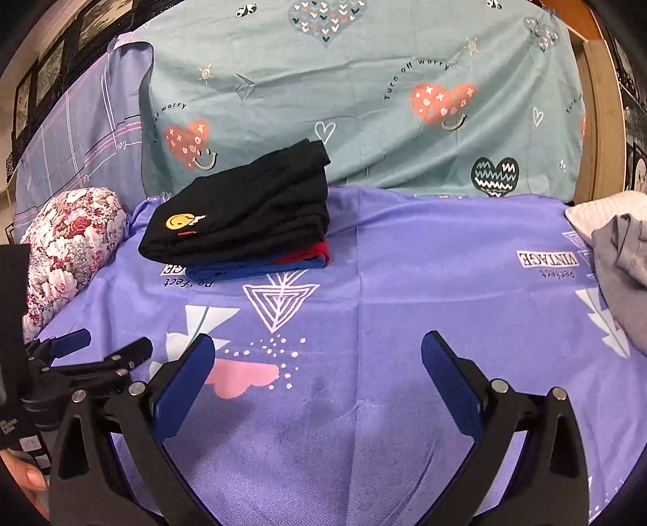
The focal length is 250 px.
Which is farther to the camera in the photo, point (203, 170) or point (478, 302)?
point (203, 170)

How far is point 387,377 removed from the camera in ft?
0.68

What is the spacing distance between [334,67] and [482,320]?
506 millimetres

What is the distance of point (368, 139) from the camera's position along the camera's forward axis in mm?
452

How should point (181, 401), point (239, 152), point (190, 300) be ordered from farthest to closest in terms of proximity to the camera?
point (239, 152) > point (190, 300) > point (181, 401)

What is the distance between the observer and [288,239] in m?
0.32

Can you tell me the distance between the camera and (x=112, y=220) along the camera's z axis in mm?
464

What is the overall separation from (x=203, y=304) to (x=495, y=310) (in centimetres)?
38.3

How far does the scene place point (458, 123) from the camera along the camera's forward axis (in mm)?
420

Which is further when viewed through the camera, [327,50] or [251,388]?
[327,50]

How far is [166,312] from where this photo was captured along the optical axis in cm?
30.6

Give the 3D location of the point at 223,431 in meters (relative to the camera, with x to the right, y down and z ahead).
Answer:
(-0.086, 0.149, 0.172)

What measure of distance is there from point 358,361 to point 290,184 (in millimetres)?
219

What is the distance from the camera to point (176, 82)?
0.41 m

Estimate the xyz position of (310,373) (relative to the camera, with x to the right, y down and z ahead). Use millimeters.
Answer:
(-9, 106, 224)

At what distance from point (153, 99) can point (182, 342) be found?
590 mm

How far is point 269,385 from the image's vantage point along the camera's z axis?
21.6cm
